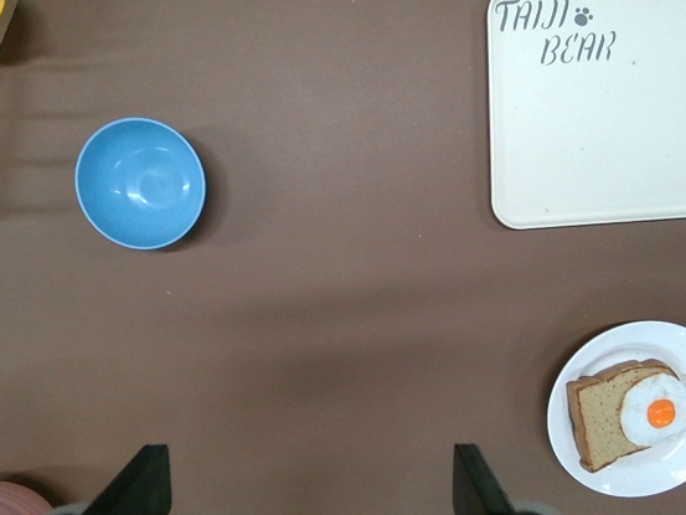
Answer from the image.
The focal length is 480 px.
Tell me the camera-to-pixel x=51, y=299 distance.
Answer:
~56.3 cm.
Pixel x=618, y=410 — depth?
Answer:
~54.7 cm.
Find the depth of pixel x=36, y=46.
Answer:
~52.8 cm.
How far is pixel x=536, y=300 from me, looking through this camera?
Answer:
~56.4 cm.
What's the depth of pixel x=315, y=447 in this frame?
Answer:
~58.6 cm.
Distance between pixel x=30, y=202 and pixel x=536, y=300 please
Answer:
~59.8 cm.
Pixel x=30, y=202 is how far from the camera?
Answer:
~54.9 cm.
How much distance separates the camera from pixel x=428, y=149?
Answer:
~54.2 cm.
